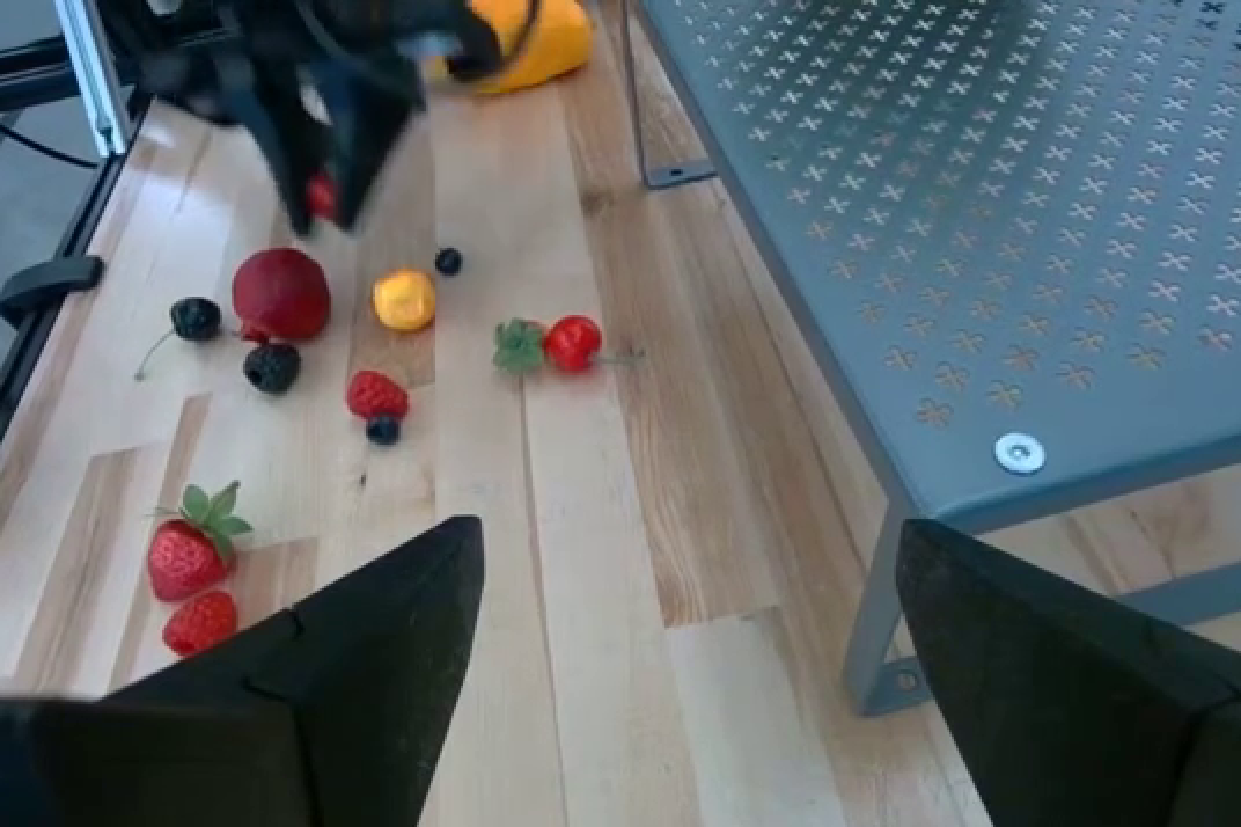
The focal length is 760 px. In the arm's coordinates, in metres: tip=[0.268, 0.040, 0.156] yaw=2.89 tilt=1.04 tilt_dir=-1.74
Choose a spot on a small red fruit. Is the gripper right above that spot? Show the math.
Small red fruit: pixel (200, 626)
Spot straight below the gripper: (734, 804)
Gap right in the image ≈ -0.195 m
Gap up in the image ≈ 0.063 m
Image right, in the arm's axes = (cos(yaw), sin(yaw)) = (cos(2.89), sin(2.89)) = (-0.969, 0.249)
Image up, in the arm's axes = (-sin(yaw), cos(yaw)) = (-0.249, -0.969)
Move = gap right * image right + gap up * image up = -0.195 * (-0.969, 0.249) + 0.063 * (-0.249, -0.969) = (0.173, -0.110) m
New position = tip + move = (0.268, 0.040) + (0.173, -0.110) = (0.441, -0.070) m
Distance to move = sqrt(0.173^2 + (-0.110)^2) = 0.205 m
Lined up (within 0.02 m)? 0.205 >= 0.02, so no
